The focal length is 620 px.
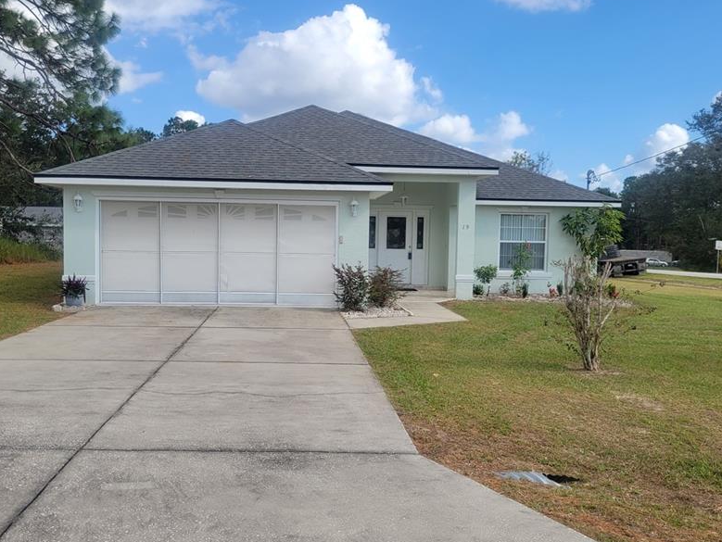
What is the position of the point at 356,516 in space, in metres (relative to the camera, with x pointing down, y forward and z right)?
(1.40, 3.49, -0.03)

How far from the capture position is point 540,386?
6.79 meters

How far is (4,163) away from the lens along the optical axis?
1090 inches

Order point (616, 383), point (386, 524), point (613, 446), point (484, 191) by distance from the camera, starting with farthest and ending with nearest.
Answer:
point (484, 191), point (616, 383), point (613, 446), point (386, 524)

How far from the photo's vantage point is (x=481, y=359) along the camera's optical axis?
830 centimetres

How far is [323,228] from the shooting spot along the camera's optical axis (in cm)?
1334

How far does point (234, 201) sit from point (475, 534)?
1066cm

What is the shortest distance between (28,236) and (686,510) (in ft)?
108

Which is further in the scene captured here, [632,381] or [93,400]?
[632,381]

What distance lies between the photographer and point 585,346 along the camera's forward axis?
7615 millimetres

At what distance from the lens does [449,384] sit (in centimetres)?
676

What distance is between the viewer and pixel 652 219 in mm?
65450

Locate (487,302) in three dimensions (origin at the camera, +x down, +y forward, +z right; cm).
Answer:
(77, 1495, 305)

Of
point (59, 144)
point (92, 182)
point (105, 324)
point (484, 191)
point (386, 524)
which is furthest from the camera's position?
point (59, 144)

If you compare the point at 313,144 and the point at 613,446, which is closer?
the point at 613,446

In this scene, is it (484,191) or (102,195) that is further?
(484,191)

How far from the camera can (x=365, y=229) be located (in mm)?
13286

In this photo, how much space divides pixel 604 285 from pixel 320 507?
5451 millimetres

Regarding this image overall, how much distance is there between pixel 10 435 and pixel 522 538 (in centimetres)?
374

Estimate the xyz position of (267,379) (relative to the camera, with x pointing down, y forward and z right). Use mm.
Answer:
(1195, 6737, -1031)

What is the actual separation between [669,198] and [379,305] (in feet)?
196

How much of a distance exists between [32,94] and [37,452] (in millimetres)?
24818

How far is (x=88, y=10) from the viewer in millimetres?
23138
